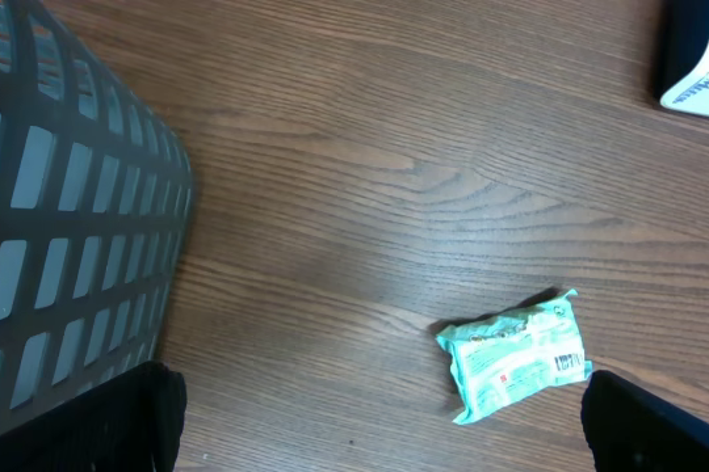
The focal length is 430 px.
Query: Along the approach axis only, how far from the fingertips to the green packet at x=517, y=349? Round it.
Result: 8 inches
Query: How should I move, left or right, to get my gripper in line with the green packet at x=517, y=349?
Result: right
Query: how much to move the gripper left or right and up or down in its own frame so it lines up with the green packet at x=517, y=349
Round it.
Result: right 4 inches, down 6 inches
